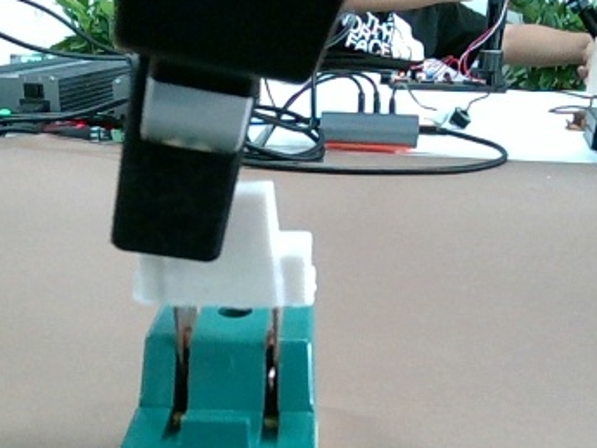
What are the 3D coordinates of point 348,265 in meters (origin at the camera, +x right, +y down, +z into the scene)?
(0.025, 0.022, 0.344)

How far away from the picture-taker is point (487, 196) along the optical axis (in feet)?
1.59

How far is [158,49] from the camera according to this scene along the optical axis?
0.340 feet

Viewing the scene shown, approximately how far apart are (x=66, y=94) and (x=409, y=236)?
456 millimetres

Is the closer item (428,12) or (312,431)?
(312,431)

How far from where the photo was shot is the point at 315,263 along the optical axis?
13.60 inches

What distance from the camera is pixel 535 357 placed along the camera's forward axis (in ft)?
0.84

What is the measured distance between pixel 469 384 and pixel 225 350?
114mm

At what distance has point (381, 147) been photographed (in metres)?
0.65

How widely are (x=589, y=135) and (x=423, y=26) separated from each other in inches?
47.96

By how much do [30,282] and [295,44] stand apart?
24.7 cm

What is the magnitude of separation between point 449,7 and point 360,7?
47.1 cm

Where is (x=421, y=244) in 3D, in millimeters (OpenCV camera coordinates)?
(69, 12, 380)

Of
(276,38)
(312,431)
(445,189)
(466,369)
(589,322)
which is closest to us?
(276,38)

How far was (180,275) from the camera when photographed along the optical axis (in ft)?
0.50

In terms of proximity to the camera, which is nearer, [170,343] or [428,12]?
[170,343]

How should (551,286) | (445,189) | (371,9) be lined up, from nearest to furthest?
(551,286), (445,189), (371,9)

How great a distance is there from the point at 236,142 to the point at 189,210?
16 mm

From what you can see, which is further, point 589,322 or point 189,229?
point 589,322

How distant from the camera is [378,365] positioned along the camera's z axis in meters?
0.25

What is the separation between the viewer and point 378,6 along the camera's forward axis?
1.53 meters

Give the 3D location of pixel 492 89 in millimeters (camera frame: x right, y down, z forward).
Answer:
(334, -231, 1196)

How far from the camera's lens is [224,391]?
0.506 feet
